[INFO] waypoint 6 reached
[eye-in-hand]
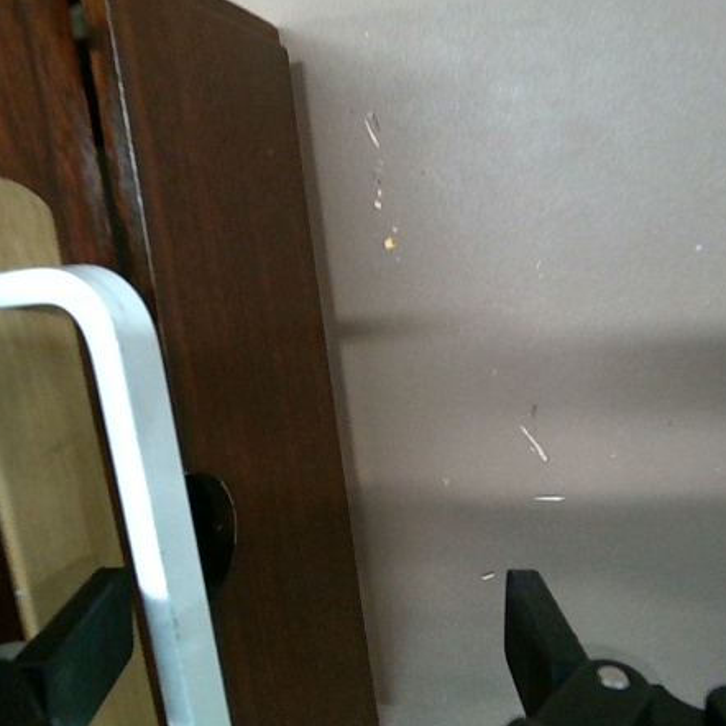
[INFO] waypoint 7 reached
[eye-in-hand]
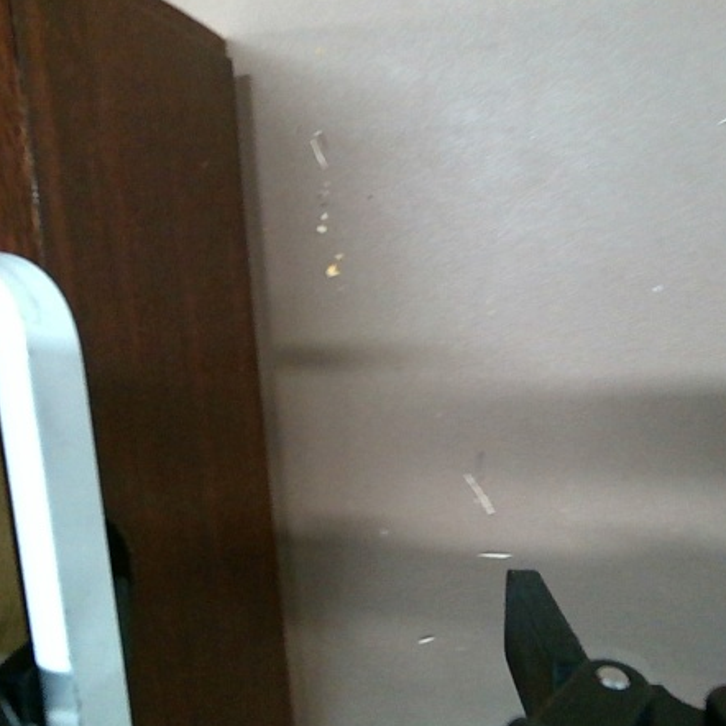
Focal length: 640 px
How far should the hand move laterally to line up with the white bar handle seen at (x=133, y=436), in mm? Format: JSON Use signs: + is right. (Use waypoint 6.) {"right_mm": -36}
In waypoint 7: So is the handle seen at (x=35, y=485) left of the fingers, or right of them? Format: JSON {"value": "left"}
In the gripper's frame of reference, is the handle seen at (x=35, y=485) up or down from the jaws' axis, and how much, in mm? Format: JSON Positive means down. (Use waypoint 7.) {"down_mm": -43}
